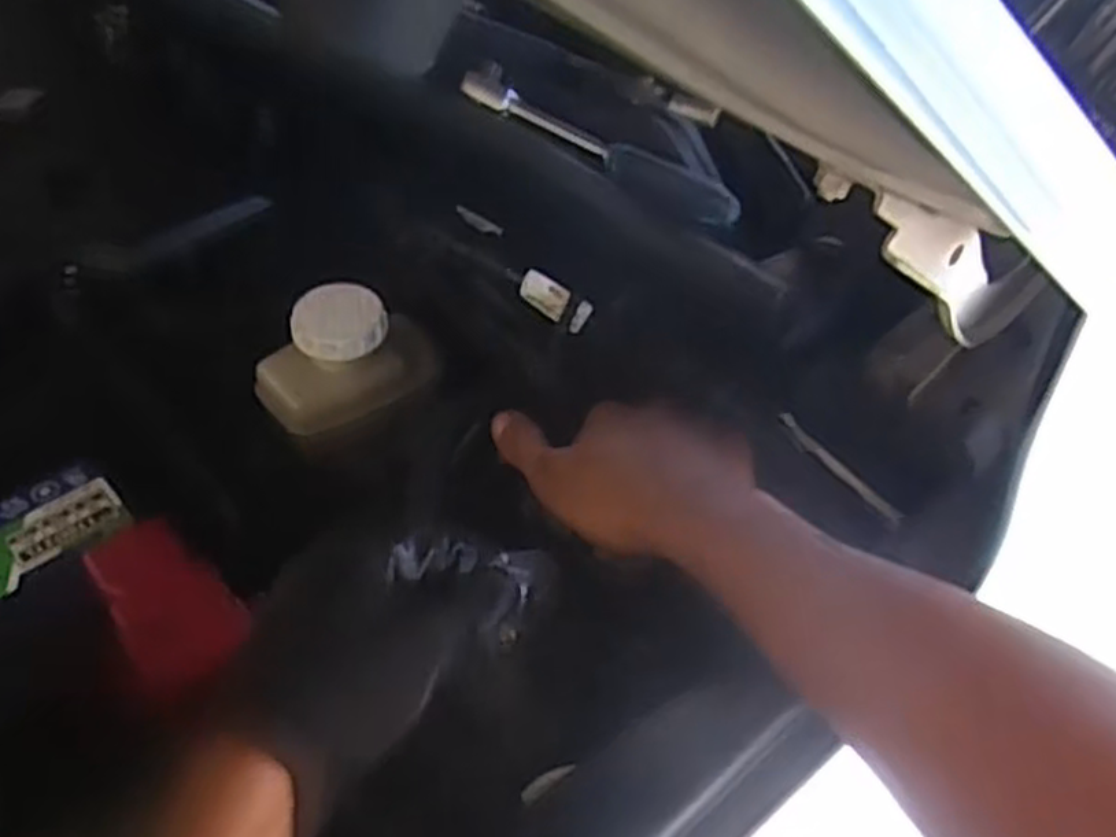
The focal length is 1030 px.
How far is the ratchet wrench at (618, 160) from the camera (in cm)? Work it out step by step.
Opposite edges: (463, 75), (736, 221)
Physical size across the line of sight ≈ 18.0 cm
Size in pixels = √((736 − 463)² + (221 − 75)²) = 310 px
Distance = focal length × physical size ÷ size in pixels = 1030 × 18.0 ÷ 310 = 59.8 cm
